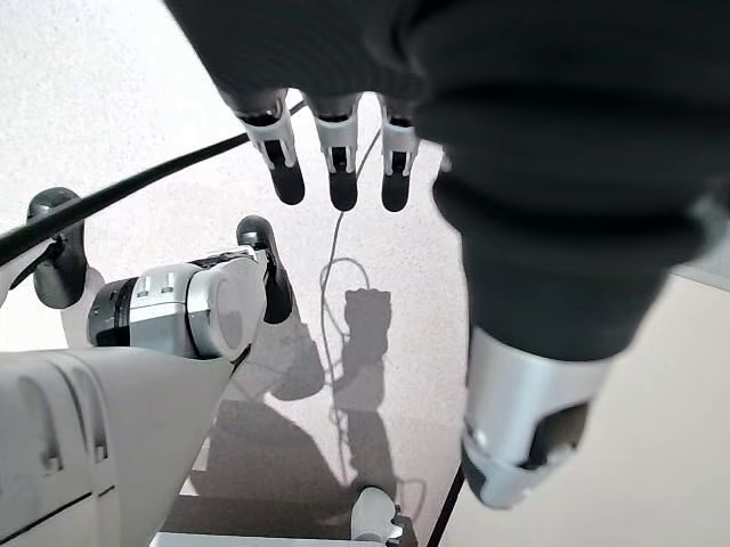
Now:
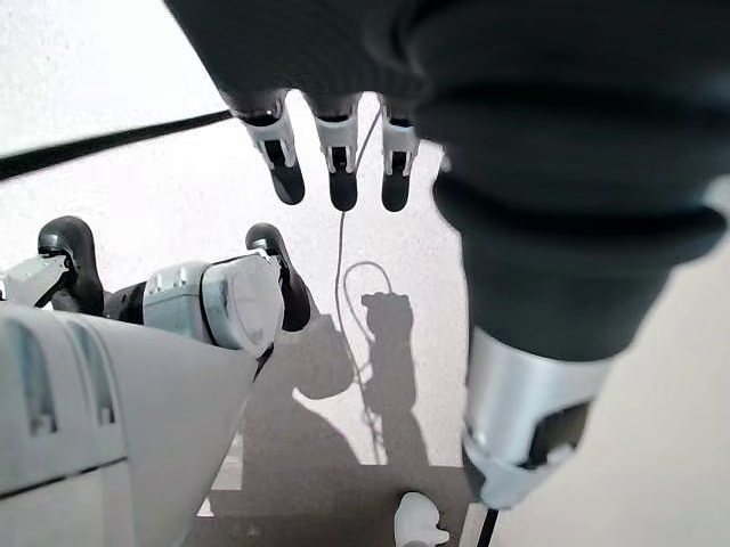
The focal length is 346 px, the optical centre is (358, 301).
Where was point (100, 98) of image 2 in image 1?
[105, 74]
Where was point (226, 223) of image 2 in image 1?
[218, 212]
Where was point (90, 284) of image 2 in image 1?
[75, 257]
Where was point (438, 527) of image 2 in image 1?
[393, 521]
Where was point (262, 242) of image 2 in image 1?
[253, 235]
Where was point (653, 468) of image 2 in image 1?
[590, 485]
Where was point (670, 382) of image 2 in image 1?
[614, 408]
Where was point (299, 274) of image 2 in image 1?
[285, 269]
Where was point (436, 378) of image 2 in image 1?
[406, 382]
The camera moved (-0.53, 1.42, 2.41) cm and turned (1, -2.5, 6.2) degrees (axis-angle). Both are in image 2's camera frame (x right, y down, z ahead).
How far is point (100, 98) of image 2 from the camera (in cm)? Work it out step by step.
In image 1: (105, 74)
Lens distortion: small
Corrected for the turn = (105, 74) rotated by (-1, 2.5, -6.2) degrees = (108, 116)
Shift in y = 116 - 98 = 18 px
Pixels from centre = 116 - 301 = -185 px
Depth = (focal length * move down - pixels from centre * move ahead) / shift = (346 * 1.42 - (-185) * 2.41) / 18 = (491.32 - (-445.85)) / 18 = 937.17 / 18 = 52.1 cm
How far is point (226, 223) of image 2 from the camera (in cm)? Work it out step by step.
In image 1: (218, 212)
Lens distortion: small
Corrected for the turn = (218, 212) rotated by (-1, 2.5, -6.2) degrees = (228, 234)
Shift in y = 234 - 223 = 11 px
Pixels from centre = 234 - 301 = -67 px
Depth = (focal length * move down - pixels from centre * move ahead) / shift = (346 * 1.42 - (-67) * 2.41) / 11 = (491.32 - (-161.47)) / 11 = 652.79 / 11 = 59.3 cm
